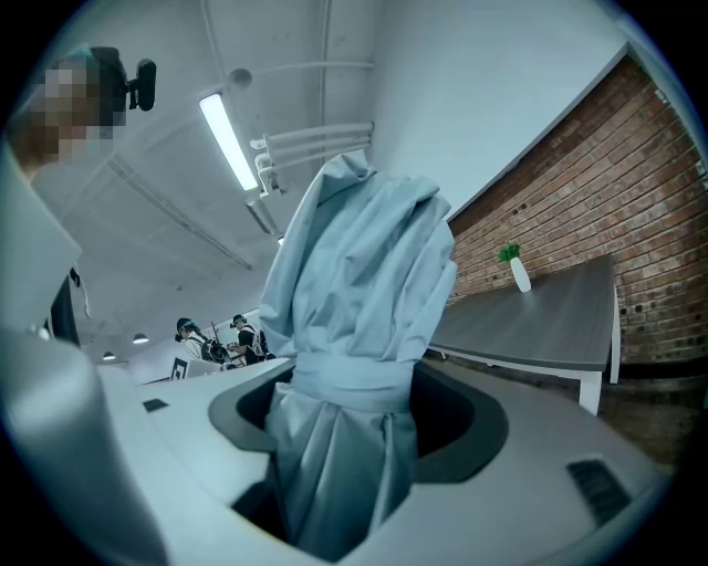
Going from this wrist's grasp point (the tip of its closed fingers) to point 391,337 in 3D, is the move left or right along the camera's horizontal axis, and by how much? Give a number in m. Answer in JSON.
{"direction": "right", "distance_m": 0.026}

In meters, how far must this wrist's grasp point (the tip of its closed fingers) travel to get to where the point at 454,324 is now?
1.05

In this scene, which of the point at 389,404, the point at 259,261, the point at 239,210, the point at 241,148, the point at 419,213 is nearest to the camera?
the point at 389,404

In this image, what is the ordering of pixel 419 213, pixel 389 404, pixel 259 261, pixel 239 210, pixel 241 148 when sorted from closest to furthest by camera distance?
pixel 389 404 < pixel 419 213 < pixel 241 148 < pixel 239 210 < pixel 259 261

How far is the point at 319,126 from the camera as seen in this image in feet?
4.58

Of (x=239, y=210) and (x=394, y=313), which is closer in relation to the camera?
(x=394, y=313)

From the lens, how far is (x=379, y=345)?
8.0cm

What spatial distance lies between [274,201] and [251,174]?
0.56 meters

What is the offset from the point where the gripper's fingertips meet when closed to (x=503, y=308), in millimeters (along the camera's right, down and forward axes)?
(802, 118, 593)

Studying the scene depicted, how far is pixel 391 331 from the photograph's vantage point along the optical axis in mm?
82

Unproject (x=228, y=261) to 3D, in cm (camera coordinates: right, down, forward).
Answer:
(-349.1, -43.2, 395.6)

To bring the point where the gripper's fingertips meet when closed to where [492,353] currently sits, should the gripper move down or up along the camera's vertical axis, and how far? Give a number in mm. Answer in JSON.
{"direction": "down", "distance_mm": 208}

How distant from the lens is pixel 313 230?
0.308 feet

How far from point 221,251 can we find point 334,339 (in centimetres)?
464.3

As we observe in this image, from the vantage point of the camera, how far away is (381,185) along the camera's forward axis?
9.8 cm

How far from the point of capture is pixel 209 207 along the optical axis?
7.088ft

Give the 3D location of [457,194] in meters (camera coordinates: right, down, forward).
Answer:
(0.753, -0.608, 1.027)

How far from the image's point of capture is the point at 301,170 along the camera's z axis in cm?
233.1

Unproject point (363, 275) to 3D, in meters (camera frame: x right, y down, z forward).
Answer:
(0.005, -0.001, 0.088)

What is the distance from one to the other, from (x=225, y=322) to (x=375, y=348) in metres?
5.82

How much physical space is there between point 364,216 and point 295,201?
8.778ft

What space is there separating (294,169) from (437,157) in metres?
2.12

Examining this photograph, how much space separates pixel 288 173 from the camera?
2.25 meters

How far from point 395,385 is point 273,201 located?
2.60 m

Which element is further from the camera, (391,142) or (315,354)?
(391,142)

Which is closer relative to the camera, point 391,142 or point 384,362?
point 384,362

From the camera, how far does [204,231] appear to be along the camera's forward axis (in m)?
2.54
